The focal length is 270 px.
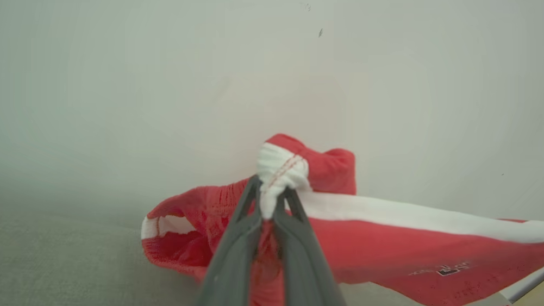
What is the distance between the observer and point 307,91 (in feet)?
1.107

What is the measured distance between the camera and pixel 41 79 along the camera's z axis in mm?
251

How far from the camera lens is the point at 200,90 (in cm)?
30.0

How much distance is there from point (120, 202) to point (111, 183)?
0.032 metres

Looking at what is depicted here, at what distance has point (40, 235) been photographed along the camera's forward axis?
0.218m

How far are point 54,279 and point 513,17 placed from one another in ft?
1.987

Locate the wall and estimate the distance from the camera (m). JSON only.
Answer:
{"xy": [133, 76], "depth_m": 0.274}

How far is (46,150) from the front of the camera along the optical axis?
28.5 centimetres

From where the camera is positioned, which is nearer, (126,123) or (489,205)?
(126,123)

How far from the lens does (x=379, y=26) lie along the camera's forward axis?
32.1 cm

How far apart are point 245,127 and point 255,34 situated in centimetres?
11.0

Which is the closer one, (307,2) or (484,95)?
(307,2)

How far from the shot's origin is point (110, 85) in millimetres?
272

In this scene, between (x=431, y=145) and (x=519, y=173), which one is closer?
(x=431, y=145)

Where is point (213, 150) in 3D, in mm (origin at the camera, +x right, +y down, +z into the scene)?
(-75, -3, 342)

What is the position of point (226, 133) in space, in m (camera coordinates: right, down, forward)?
(-0.057, -0.025, 0.335)

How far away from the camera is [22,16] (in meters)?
0.223

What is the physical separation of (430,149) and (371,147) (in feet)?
0.391
